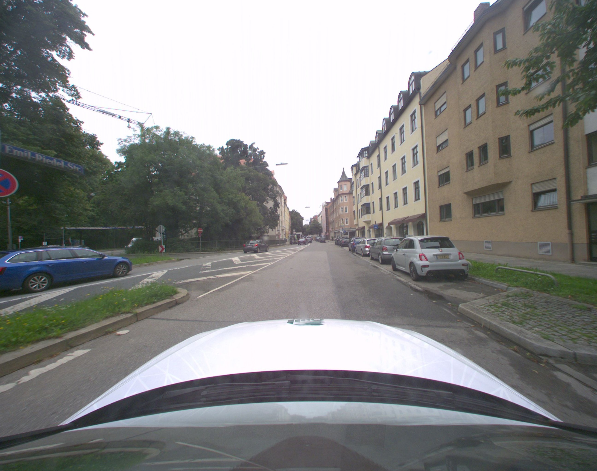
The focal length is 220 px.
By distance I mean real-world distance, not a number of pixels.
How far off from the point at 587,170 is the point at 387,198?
72.7 ft

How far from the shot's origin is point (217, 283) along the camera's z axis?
7.50m

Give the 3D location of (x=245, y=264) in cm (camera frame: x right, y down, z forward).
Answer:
(-343, 179, 1343)

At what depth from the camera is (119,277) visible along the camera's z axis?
10.1m

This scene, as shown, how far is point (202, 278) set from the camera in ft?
27.6

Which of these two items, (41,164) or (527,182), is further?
(527,182)

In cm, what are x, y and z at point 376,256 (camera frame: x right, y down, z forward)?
(431, 127, 1298)

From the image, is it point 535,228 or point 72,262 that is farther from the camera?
point 535,228

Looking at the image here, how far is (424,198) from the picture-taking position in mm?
20474

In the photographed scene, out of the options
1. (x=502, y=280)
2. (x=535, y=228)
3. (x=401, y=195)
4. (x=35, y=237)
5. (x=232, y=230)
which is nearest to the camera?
(x=502, y=280)

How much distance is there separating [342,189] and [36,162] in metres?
65.6

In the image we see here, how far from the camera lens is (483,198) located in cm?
1360

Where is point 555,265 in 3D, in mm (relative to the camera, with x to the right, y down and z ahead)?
(9597, 1178, 8469)

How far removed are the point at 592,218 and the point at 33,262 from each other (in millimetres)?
19794

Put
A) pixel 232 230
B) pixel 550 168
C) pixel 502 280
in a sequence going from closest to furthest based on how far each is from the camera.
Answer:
pixel 502 280 < pixel 550 168 < pixel 232 230

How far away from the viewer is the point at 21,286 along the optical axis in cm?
686

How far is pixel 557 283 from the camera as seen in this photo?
17.2ft

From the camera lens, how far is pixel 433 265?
6.99 m

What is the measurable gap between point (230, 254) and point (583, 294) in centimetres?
2366

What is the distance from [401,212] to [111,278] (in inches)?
1015

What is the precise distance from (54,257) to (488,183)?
20023 millimetres

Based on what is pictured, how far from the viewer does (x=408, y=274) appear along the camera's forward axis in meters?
8.44

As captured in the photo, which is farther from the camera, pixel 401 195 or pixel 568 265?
pixel 401 195
